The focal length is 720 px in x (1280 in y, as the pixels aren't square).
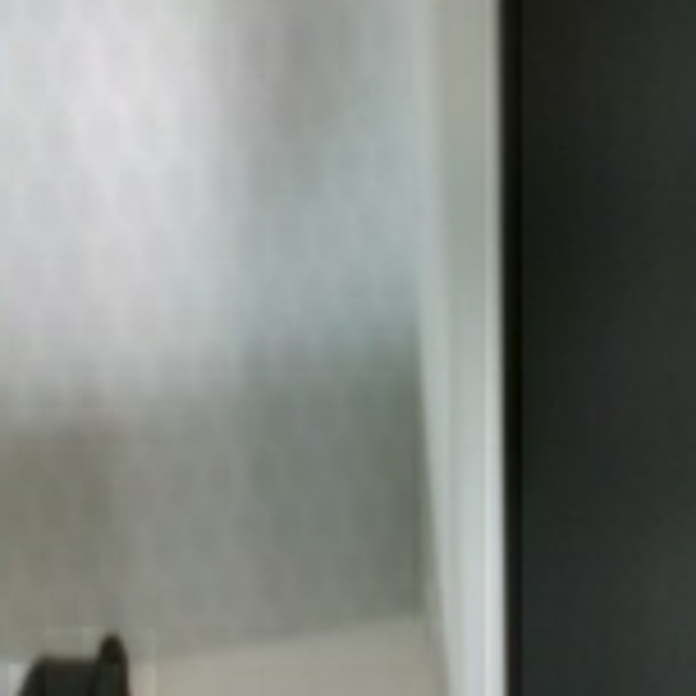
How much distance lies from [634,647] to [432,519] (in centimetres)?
4.2

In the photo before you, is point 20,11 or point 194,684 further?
point 194,684

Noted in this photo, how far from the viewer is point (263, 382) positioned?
0.399ft

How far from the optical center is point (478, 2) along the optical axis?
113 millimetres

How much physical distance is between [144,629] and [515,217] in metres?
0.07

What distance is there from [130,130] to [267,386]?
31 millimetres

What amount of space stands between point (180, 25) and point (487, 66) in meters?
0.05

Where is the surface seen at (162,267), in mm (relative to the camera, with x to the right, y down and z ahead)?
(-30, -7, 118)

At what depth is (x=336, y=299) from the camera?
0.393 ft

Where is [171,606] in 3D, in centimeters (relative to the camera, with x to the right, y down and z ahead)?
(-3.1, 2.5, 12.8)

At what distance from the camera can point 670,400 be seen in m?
0.13

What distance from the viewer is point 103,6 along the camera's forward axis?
0.11 metres

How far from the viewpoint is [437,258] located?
0.12 meters

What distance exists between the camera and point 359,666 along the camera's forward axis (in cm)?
13.1

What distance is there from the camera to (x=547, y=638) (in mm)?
133

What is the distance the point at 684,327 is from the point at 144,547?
9.6 centimetres

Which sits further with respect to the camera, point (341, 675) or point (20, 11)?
point (341, 675)

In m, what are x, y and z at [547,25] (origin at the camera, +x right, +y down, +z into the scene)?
(0.032, -0.029, 0.114)

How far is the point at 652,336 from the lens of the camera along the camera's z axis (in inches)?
4.88

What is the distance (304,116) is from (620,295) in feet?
0.18
